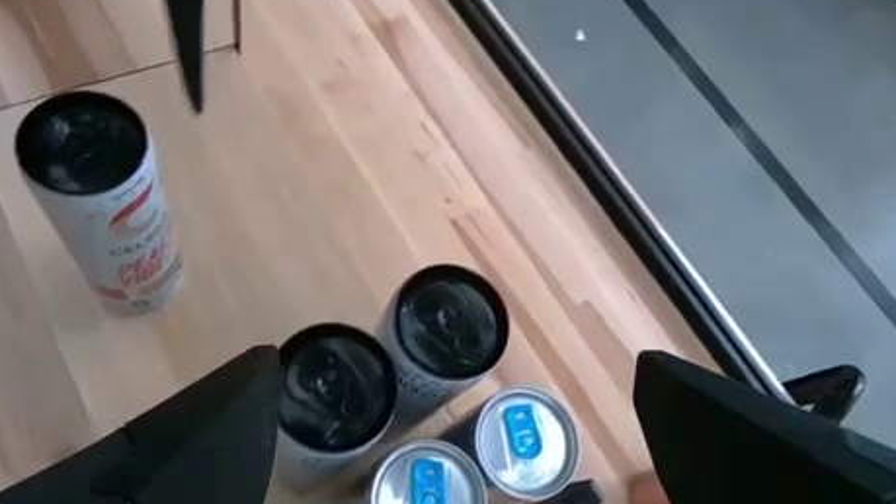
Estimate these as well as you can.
Prompt: you need to point at the lid seen at [430, 495] - up or down in your camera picture?
(1) up
(2) down
Response: 2

Prompt: Check whether the end effector's approach axis comes within 2 in of the black-topped can seen at [444, 333].
(1) Yes
(2) No
Response: 2

Prompt: What is the depth gap between the gripper fingertips and the lid seen at [430, 495], along the approach direction only?
(1) 7.2 in
(2) 3.3 in
(3) 10.4 in
(4) 4.9 in
Response: 4

